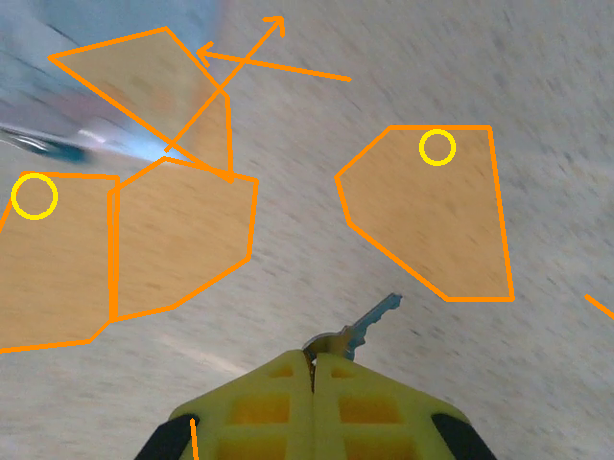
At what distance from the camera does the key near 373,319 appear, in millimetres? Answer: 200mm.
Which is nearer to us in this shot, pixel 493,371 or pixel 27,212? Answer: Pixel 493,371.
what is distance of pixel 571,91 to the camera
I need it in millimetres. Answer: 180mm.
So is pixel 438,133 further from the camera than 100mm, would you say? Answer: Yes.
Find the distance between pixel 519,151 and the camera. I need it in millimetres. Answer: 186mm.
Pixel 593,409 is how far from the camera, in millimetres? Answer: 177mm.
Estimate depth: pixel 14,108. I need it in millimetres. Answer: 168mm.
